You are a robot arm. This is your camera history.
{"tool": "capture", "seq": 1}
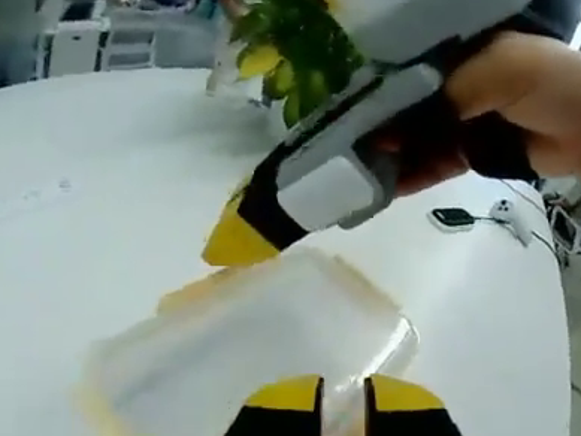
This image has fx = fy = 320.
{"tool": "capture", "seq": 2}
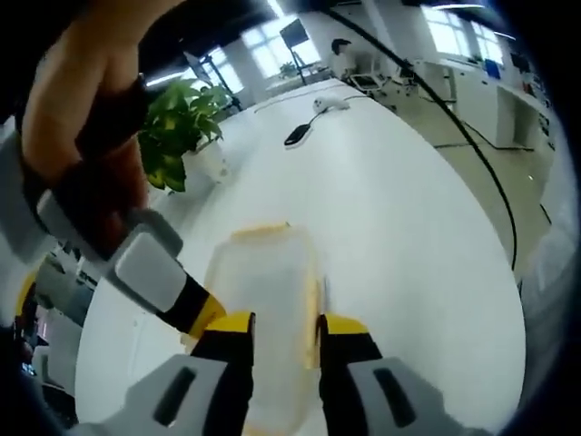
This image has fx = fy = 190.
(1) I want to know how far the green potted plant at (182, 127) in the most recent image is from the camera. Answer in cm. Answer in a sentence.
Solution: The green potted plant at (182, 127) in the most recent image sits about 31.5 centimetres away.
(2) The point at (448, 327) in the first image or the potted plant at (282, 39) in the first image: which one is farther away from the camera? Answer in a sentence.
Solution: The potted plant at (282, 39) in the first image is deeper.
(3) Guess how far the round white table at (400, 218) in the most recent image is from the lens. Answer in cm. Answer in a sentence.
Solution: The camera is 20.6 centimetres from the round white table at (400, 218) in the most recent image.
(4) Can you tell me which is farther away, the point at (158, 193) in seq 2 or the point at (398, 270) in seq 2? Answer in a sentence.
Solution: The point at (158, 193) in seq 2 lies farther out.
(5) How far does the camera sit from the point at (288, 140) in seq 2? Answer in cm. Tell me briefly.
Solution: 45.6 centimetres or so.
